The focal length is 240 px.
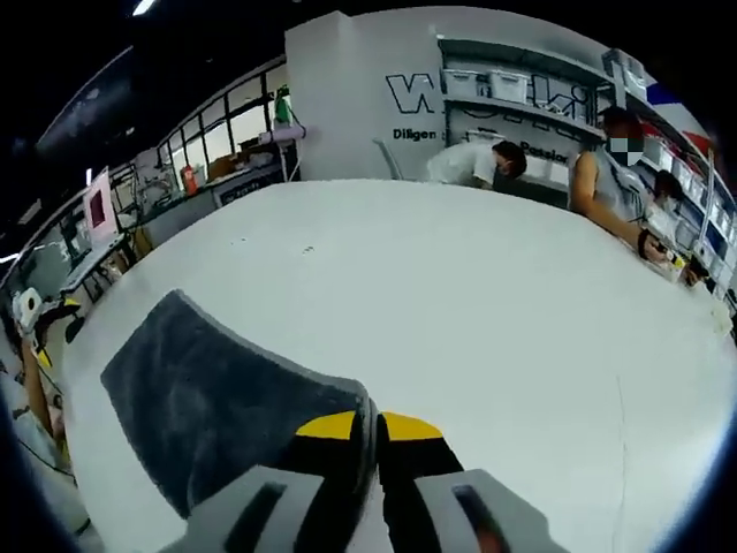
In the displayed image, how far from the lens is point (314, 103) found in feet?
6.535

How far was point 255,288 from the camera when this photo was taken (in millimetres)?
339

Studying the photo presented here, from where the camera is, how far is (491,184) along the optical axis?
113.3 cm

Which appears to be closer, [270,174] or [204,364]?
[204,364]

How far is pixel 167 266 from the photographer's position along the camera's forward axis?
1.521ft

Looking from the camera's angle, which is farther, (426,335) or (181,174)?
(181,174)

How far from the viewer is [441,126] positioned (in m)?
1.865

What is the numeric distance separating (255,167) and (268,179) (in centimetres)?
21.2

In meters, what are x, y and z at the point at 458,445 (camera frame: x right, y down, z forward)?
(0.068, 0.114, 0.152)

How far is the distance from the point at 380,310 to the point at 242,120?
4.470 metres

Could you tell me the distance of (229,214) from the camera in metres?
0.724

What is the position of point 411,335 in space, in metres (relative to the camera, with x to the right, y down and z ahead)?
(0.043, 0.040, 0.246)

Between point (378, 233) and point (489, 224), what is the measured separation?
250 mm

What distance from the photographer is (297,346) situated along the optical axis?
245 millimetres

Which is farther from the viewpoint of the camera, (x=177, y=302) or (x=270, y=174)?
(x=270, y=174)

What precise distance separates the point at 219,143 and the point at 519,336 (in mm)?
5187

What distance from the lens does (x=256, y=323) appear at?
0.914ft
